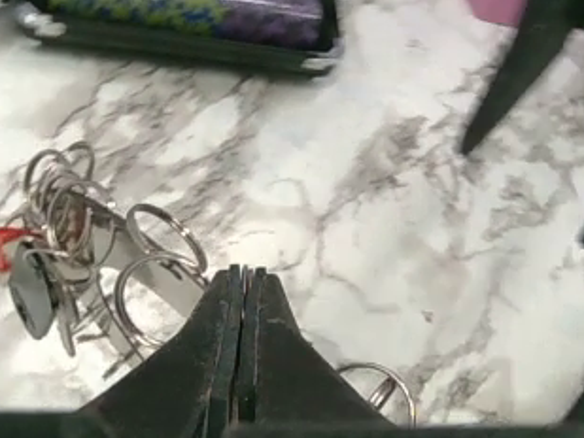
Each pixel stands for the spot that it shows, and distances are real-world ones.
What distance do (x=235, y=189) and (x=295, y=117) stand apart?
0.075 metres

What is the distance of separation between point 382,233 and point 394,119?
9.3cm

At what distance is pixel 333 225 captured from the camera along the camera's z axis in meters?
0.476

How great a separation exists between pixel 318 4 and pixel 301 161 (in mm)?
104

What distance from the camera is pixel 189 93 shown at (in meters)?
0.478

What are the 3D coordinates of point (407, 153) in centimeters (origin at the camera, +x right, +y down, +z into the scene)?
(8.1, -4.6, 52.3)

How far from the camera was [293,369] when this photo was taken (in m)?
0.095

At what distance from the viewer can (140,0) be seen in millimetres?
442

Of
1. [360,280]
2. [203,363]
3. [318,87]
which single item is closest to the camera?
[203,363]

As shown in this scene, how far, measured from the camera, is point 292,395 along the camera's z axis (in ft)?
0.283

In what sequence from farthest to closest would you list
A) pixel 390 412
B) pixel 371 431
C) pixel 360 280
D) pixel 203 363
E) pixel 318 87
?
1. pixel 318 87
2. pixel 360 280
3. pixel 390 412
4. pixel 203 363
5. pixel 371 431

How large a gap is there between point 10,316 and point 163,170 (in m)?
0.124

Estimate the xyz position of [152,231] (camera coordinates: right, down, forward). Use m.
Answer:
(-0.081, 0.007, 0.429)

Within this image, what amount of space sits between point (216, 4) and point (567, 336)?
0.322 m

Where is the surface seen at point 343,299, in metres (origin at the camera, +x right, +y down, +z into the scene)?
(0.031, 0.049, 0.457)

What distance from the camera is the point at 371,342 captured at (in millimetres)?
451

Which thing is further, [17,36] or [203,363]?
[17,36]

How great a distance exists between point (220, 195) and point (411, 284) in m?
0.135

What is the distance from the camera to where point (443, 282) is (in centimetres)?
48.9

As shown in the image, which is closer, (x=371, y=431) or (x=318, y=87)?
(x=371, y=431)

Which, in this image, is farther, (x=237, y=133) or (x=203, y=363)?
(x=237, y=133)

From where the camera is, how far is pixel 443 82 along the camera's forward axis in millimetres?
566

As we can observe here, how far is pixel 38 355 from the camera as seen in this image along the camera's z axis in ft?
1.242
